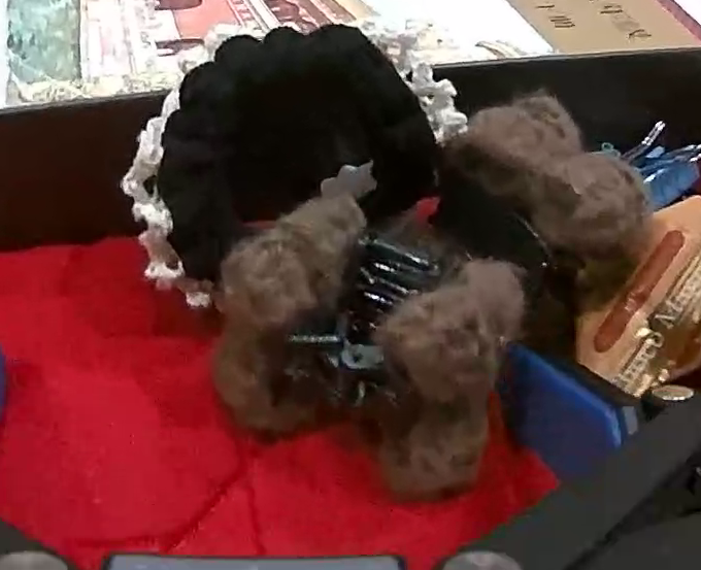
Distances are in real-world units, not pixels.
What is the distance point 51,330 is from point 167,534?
56mm

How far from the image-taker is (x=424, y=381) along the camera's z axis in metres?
0.130

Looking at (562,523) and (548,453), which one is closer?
(562,523)

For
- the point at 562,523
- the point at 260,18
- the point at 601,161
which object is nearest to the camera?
the point at 562,523

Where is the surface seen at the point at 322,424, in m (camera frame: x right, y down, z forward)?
(-0.005, 0.029, 0.159)

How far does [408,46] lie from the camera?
0.504ft

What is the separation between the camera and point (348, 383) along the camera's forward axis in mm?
142

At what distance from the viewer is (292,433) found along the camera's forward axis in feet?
0.514

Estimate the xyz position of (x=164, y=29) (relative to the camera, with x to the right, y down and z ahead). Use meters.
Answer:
(-0.060, -0.083, 0.236)

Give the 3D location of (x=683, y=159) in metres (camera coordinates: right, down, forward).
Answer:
(0.095, -0.032, 0.201)

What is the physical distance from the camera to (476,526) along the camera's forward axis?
14.8cm

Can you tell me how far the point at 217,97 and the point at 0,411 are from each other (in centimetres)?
8.0

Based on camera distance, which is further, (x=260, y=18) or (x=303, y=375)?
(x=260, y=18)

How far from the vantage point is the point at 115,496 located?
0.142m

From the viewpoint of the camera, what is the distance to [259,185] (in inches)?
6.36

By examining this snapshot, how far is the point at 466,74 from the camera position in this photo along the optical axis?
177mm

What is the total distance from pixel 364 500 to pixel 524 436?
3.3 cm

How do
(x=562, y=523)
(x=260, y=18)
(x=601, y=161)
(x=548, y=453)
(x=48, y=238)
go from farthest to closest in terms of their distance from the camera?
(x=260, y=18)
(x=48, y=238)
(x=601, y=161)
(x=548, y=453)
(x=562, y=523)

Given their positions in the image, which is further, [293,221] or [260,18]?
[260,18]

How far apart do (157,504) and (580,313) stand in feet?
0.325

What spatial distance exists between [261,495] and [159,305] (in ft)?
0.171

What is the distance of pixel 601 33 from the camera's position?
271 millimetres

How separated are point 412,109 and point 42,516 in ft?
0.358
